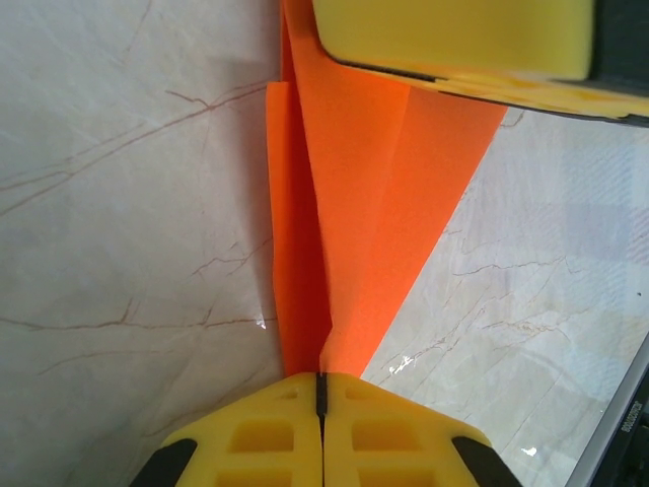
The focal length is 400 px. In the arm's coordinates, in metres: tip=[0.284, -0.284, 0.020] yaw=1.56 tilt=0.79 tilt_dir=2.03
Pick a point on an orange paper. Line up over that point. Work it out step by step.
Orange paper: at (375, 156)
Where the gripper would land: (310, 389)
Error right in the image ≈ 0.012 m
Error up in the image ≈ 0.055 m
Image right, in the arm's axes = (cos(yaw), sin(yaw)) = (cos(1.56), sin(1.56)) = (0.011, 1.000)
Image up, in the arm's axes = (-sin(yaw), cos(yaw)) = (-1.000, 0.011)
Move = error right × image right + error up × image up = 0.012 × (0.011, 1.000) + 0.055 × (-1.000, 0.011) = (-0.055, 0.013) m
New position = tip + move = (0.284, -0.284) + (-0.055, 0.013) = (0.229, -0.271) m
Distance to move = √((-0.055)² + 0.013²) = 0.057 m
Lined up already (within 0.02 m)? 0.057 ≥ 0.02, so no
